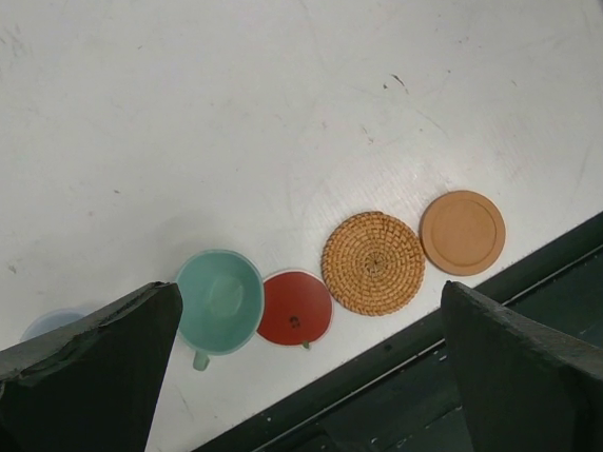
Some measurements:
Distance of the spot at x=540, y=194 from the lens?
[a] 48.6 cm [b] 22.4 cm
a
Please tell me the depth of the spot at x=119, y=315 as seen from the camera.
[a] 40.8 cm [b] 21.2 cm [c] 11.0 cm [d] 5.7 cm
c
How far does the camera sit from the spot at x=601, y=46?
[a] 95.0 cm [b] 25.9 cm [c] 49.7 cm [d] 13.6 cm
c
